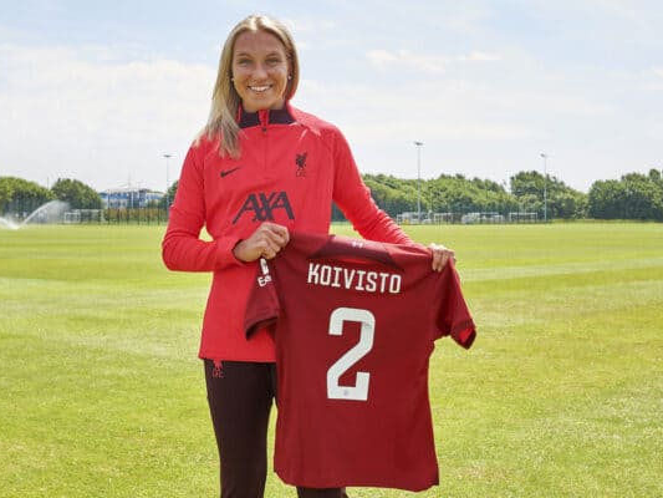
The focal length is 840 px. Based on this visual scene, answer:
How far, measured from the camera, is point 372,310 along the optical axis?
3.07m

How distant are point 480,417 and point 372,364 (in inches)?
149

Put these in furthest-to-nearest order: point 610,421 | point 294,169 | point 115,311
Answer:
point 115,311, point 610,421, point 294,169

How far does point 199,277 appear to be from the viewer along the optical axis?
2018 centimetres

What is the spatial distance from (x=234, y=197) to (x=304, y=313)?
19.1 inches

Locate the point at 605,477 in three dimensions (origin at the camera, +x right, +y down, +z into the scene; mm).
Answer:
(1678, 1400, 5151)

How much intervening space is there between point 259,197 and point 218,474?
275 centimetres

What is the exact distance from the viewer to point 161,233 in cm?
5954

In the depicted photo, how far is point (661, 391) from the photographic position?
24.9ft

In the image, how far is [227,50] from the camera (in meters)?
3.07

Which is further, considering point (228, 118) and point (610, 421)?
point (610, 421)

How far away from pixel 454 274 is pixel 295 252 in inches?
23.9

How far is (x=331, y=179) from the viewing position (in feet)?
10.0

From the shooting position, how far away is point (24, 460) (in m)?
5.53

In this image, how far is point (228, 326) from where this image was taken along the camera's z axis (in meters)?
2.95

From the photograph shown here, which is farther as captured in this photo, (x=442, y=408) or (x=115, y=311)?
(x=115, y=311)

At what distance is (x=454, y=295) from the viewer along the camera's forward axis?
3.11 metres

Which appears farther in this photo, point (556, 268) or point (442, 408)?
point (556, 268)

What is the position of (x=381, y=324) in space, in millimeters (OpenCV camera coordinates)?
(182, 275, 3061)

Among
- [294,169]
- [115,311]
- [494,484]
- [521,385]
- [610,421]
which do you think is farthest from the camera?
[115,311]

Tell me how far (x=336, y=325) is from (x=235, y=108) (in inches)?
34.8

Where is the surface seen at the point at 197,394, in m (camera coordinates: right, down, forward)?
(-1.19, 1.28, 7.38)

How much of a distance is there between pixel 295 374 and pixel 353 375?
0.21 meters
